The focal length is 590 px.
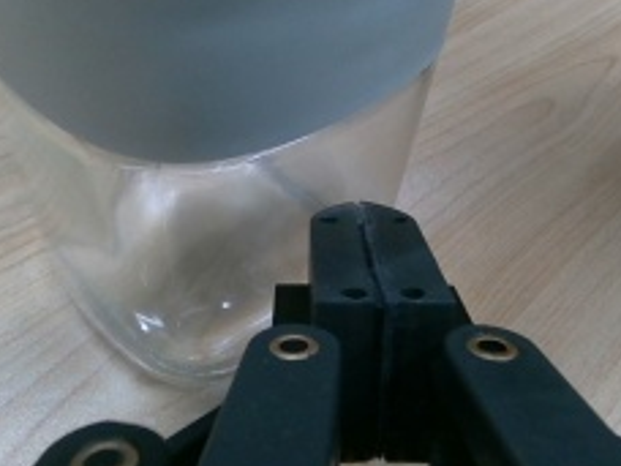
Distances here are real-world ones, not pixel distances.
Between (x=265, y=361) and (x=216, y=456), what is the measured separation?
1.7 centimetres

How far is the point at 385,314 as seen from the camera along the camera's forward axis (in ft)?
0.272

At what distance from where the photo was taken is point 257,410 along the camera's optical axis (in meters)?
0.063

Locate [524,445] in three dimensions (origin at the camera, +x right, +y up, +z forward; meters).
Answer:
(0.021, -0.021, 0.058)

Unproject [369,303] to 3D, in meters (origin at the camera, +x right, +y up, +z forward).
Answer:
(0.008, -0.010, 0.084)

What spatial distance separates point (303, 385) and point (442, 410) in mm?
24

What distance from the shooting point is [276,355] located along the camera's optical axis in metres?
0.073

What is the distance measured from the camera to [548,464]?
2.17 inches

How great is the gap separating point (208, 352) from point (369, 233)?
10.7 centimetres

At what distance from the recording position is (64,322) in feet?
0.615

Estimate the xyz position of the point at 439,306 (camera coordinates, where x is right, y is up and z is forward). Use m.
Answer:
(0.018, -0.010, 0.083)

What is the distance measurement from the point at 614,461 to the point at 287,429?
0.102ft

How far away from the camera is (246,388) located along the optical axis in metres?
0.067

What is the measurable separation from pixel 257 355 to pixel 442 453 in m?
0.028

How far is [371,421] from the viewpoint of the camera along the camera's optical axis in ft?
0.285

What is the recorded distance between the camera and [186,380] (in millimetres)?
192

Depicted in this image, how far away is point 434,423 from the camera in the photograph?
0.084 metres

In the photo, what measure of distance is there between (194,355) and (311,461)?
0.152 meters
